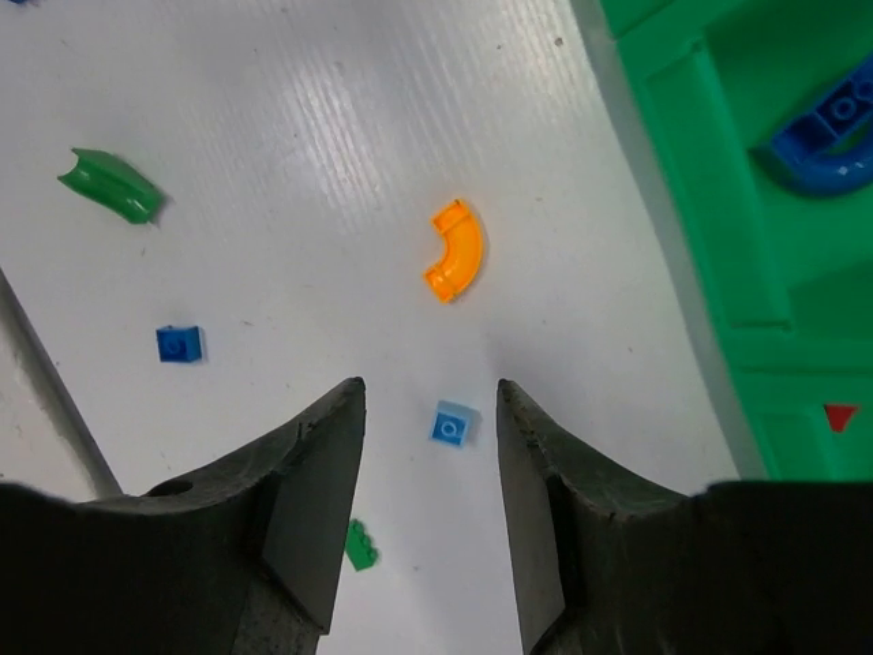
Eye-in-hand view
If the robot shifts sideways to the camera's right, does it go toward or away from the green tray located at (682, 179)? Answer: toward
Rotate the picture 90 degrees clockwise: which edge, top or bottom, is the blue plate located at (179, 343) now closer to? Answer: top
